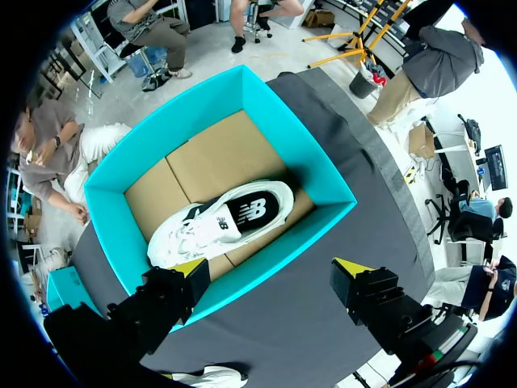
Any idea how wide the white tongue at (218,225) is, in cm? Approx. 4.3 cm.
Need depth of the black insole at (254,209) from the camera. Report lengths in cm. Approx. 29.1 cm.
